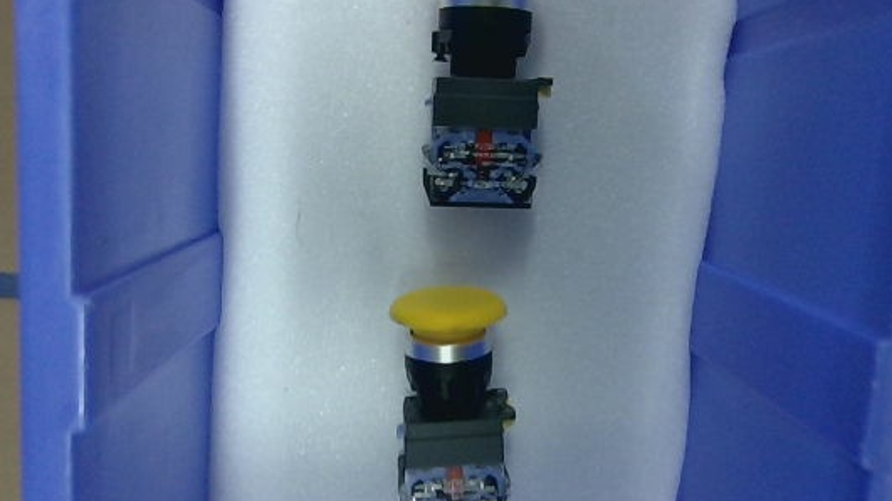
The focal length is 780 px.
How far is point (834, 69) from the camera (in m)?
0.203
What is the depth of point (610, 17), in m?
0.263
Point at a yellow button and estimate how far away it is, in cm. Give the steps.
Position in the image: (447, 315)
Edges: (390, 315), (504, 315)
Size in pixels = 504 - 390 = 114 px
Physical size: about 3.7 cm
Depth = focal length * physical size / size in pixels = 780 * 3.7 / 114 = 25.3 cm
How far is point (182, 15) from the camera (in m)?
0.221
